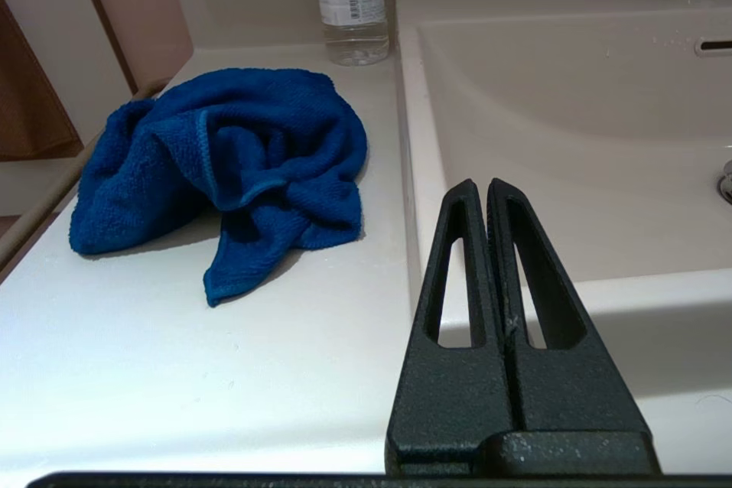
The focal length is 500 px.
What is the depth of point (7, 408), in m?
0.197
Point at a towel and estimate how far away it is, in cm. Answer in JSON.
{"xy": [224, 167], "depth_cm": 24.9}
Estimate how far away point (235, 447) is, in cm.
18.2
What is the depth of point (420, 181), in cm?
22.2
